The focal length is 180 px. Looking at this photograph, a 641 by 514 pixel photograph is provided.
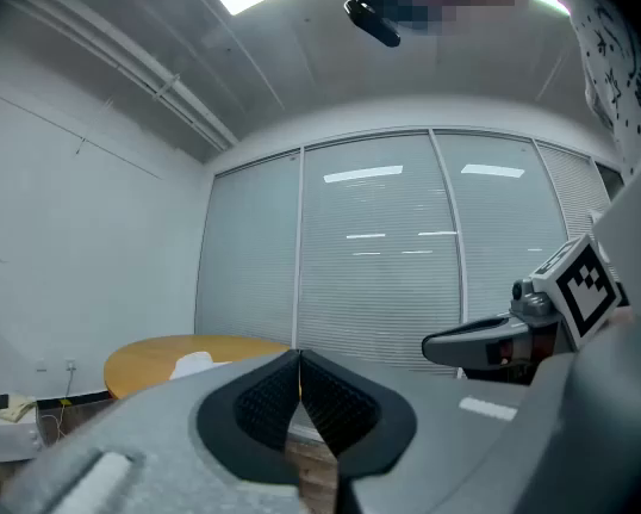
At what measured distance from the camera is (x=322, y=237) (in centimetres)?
134.6

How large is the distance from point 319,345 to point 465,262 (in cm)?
110.7

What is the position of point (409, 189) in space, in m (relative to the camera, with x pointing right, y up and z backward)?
(0.664, 0.502, -1.255)

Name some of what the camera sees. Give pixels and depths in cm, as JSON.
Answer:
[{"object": "book", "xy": [193, 364], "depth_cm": 53.8}]

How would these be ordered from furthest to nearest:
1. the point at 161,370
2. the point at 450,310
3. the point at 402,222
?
the point at 402,222
the point at 450,310
the point at 161,370

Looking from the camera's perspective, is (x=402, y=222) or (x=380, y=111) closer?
(x=402, y=222)

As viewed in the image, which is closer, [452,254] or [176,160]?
[452,254]

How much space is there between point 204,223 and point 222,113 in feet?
5.788

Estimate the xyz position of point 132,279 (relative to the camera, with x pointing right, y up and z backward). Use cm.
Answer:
(-162.7, -18.9, -108.1)

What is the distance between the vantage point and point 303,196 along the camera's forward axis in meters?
1.477

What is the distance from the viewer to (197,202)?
187.6cm

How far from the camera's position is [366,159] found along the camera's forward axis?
4.611ft

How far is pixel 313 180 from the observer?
1.488 meters

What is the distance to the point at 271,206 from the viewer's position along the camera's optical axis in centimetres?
155.5

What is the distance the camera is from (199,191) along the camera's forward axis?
6.302ft

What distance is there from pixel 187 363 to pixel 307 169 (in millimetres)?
1625

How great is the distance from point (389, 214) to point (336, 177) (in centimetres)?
53.1

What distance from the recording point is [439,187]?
3.930 ft
